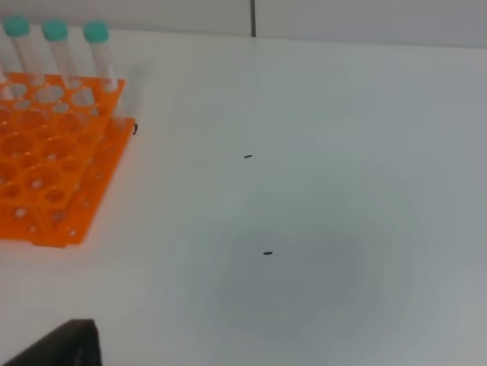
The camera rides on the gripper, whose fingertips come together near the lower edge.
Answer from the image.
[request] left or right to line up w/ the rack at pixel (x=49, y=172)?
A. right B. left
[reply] B. left
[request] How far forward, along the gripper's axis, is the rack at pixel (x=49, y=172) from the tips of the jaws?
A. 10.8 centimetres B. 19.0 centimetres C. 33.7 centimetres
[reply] C. 33.7 centimetres
